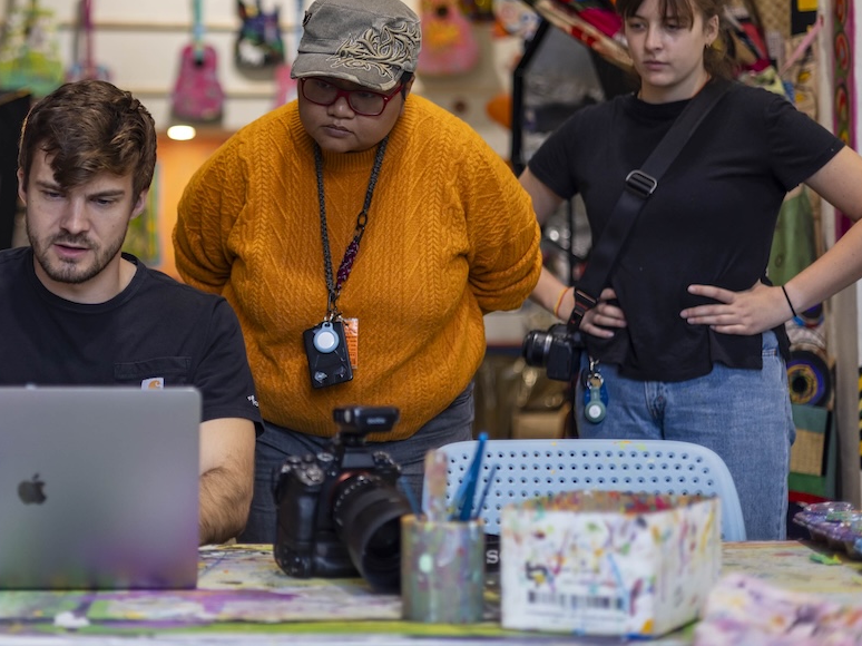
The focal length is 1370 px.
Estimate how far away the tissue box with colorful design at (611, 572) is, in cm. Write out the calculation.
Edges: (500, 562), (721, 562)
Physical span ≈ 22.5 cm
Apparent span = 721 − 500 = 221 px
Distance from the camera = focal length × physical span ÷ apparent span = 1370 × 22.5 ÷ 221 = 139.5 cm
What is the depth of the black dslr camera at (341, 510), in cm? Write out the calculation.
Edges: (376, 406), (377, 592)
Physical span ≈ 22.2 cm
Apparent span = √((377 − 376)² + (592 − 406)²) = 186 px
Distance from the camera = focal length × physical span ÷ apparent span = 1370 × 22.2 ÷ 186 = 163.5 cm
